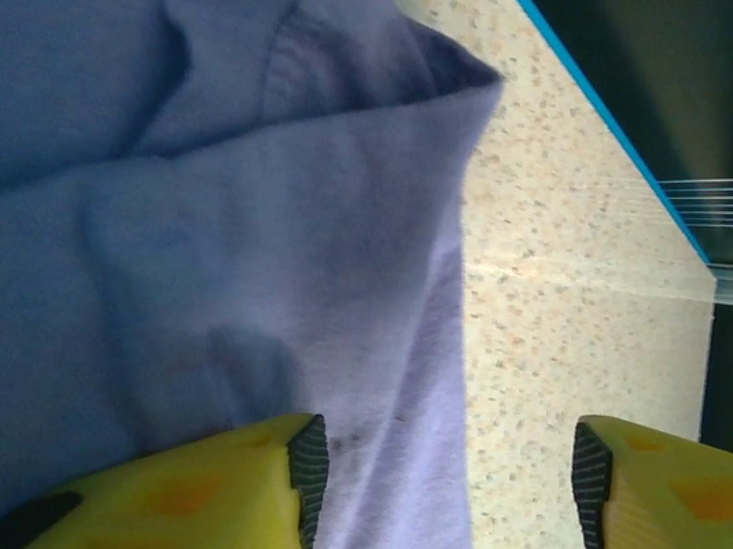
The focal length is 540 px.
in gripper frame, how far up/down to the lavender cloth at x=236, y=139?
1.9 inches up.
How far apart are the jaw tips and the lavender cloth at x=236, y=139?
Roughly 2.5 inches.
